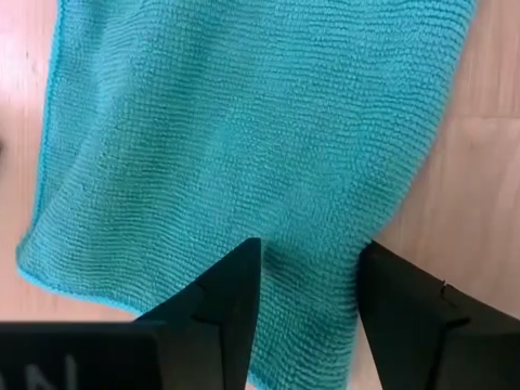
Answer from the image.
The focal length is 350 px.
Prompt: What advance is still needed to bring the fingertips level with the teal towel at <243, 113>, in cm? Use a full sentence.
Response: The remaining forward travel before the fingers are even with the teal towel at <243, 113> is 1.9 centimetres.

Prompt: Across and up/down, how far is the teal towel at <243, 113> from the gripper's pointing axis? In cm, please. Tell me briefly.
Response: It's 2.1 centimetres left and 4.3 centimetres up.

